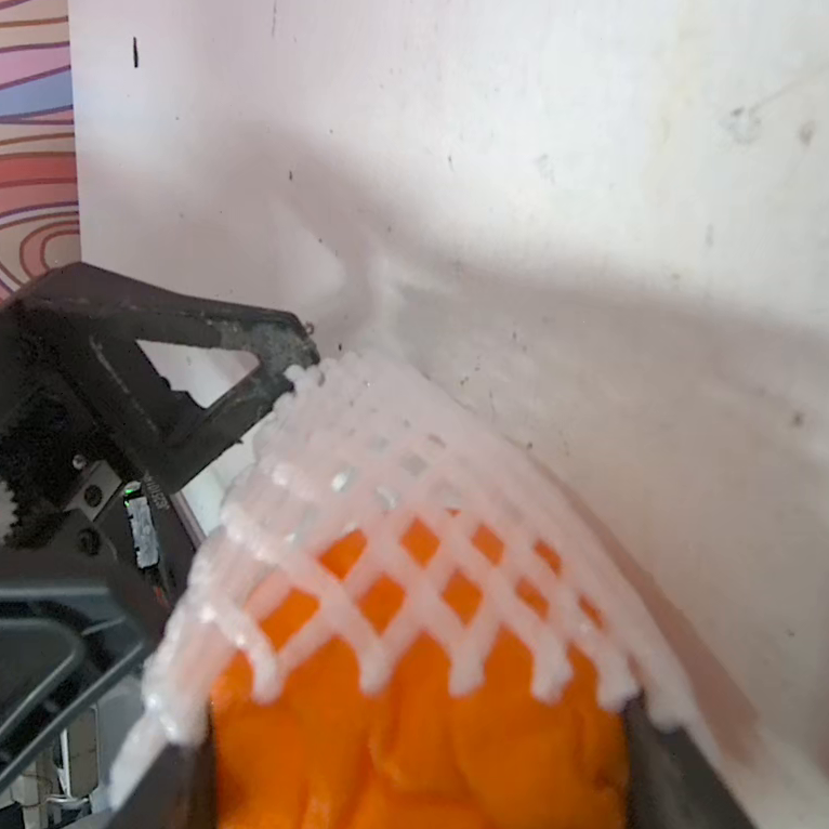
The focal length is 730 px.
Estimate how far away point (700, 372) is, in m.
0.10
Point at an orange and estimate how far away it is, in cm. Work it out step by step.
Position in the image: (416, 813)
Opposite edges: (217, 803), (624, 800)
Apparent size = √((624 - 217)² + (803 - 800)²) = 407 px
True size ≈ 4.4 cm
Depth = focal length × true size / apparent size = 730 × 4.4 / 407 = 7.9 cm
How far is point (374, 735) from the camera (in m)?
0.08
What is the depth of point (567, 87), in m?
0.12
